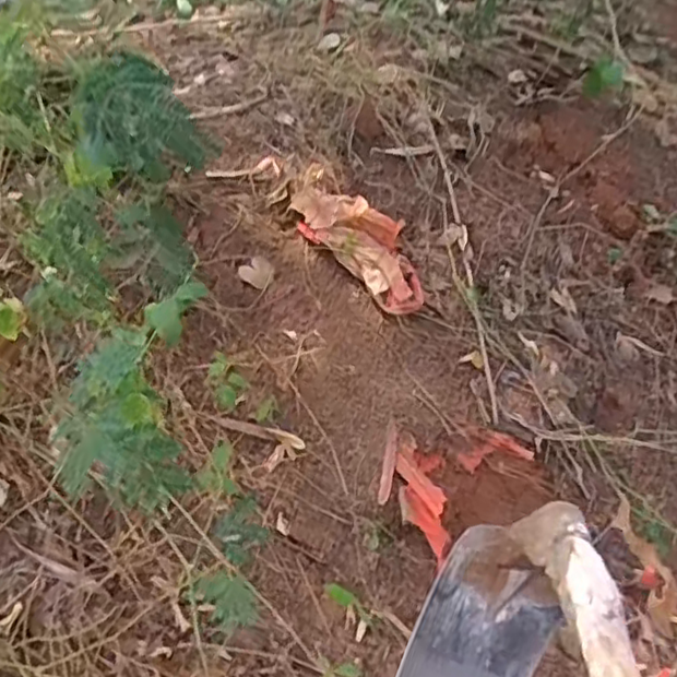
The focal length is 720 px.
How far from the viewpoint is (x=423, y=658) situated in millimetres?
747

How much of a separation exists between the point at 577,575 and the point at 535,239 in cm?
117.3

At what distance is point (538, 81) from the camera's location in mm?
2220

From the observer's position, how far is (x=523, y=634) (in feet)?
2.550

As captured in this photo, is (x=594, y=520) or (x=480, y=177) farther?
(x=480, y=177)

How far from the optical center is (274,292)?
4.855 ft

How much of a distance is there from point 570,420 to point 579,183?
0.777 m

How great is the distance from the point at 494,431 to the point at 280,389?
42.9cm

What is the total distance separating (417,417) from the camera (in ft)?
4.546

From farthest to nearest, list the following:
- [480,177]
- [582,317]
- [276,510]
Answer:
[480,177], [582,317], [276,510]

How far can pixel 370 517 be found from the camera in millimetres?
1256

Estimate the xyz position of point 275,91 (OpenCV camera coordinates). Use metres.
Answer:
(-0.177, -0.699, 2.020)

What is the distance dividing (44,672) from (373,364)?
2.534 feet

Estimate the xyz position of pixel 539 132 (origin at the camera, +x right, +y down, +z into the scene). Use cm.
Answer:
(56.2, -57.4, 199.4)

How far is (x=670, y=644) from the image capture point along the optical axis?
1304 millimetres

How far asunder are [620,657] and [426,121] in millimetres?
1561

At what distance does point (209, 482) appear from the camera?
3.949 ft

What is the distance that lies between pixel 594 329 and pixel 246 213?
0.824 metres

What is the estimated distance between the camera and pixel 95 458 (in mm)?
1091

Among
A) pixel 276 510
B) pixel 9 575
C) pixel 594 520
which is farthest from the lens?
pixel 594 520

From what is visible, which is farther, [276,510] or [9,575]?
[276,510]

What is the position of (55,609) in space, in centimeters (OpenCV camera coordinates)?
(-43.2, 41.4, 109.0)

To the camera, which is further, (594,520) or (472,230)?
(472,230)
